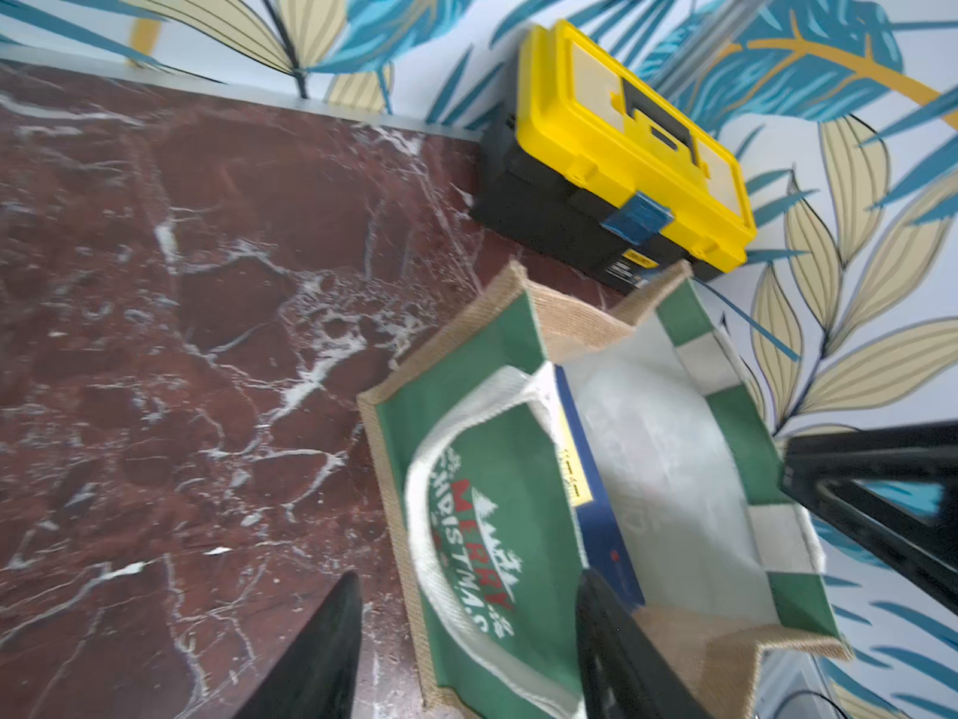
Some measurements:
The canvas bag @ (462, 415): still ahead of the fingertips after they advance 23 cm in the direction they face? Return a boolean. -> false
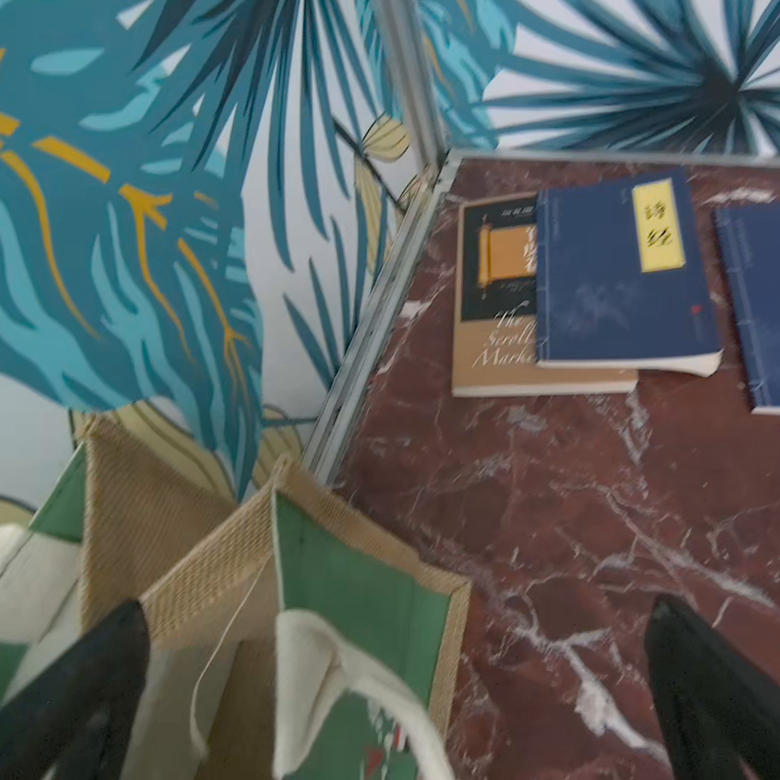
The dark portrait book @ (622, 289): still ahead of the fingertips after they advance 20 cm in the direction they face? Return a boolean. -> true
